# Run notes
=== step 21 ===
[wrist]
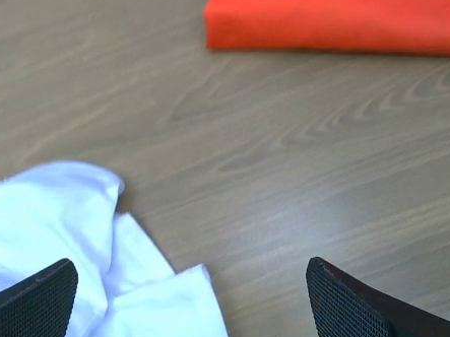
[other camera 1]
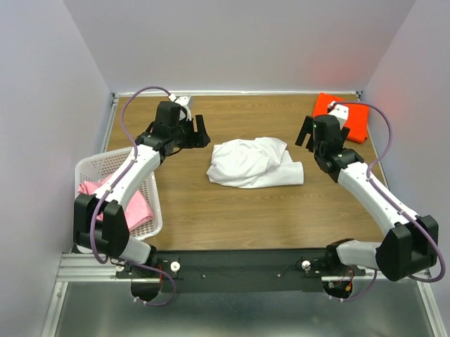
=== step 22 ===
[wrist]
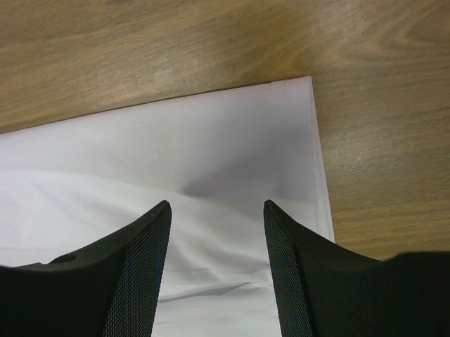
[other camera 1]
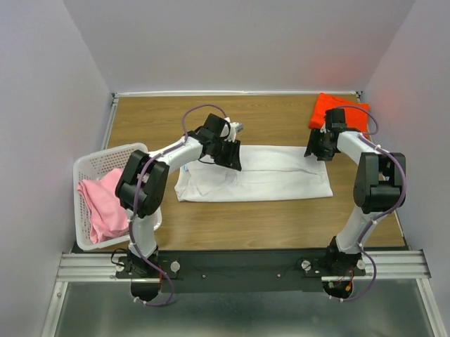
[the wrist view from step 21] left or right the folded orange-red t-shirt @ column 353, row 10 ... right
